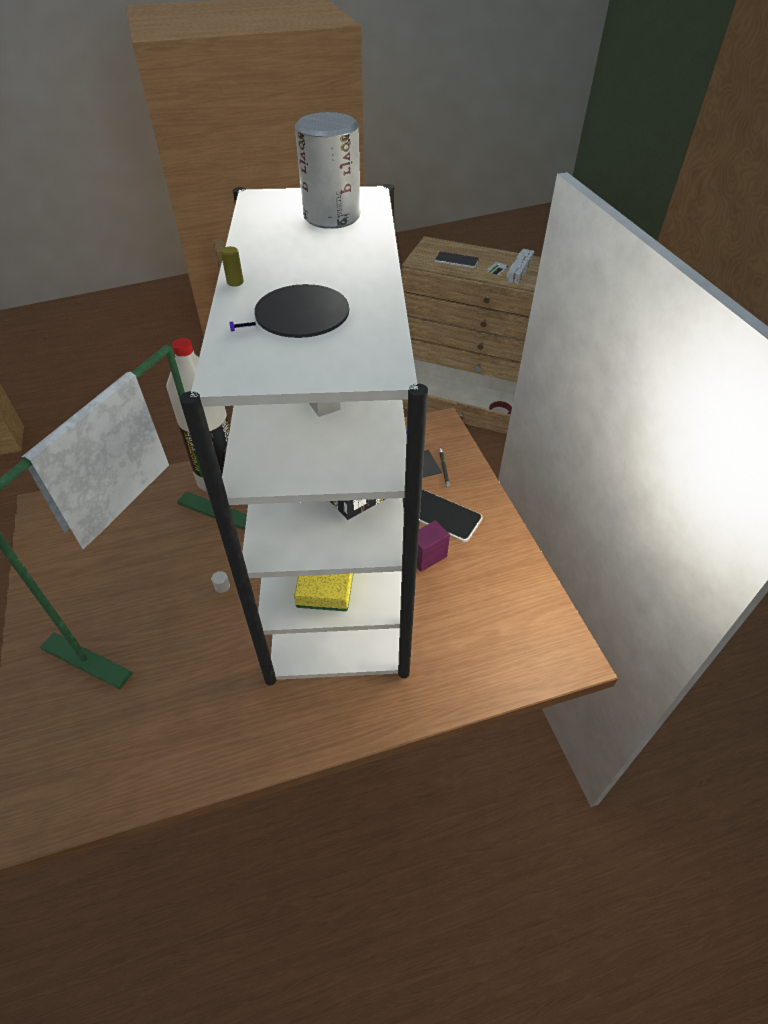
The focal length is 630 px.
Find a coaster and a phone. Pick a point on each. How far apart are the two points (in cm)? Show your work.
Coaster: pixel (301, 310), depth: about 65.7 cm
Phone: pixel (448, 516), depth: about 118.6 cm
Difference across the image: about 30.1 cm
Depth difference = 118.6 - 65.7 = 52.9 cm
Straight-line distance = sqrt(difference across the image^2 + depth difference^2) = sqrt(30.1^2 + 52.9^2) = 60.9 cm
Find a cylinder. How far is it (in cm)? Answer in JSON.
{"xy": [232, 266], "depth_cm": 67.9}
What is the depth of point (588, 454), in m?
1.207
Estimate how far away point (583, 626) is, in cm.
103.7
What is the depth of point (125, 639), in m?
1.020
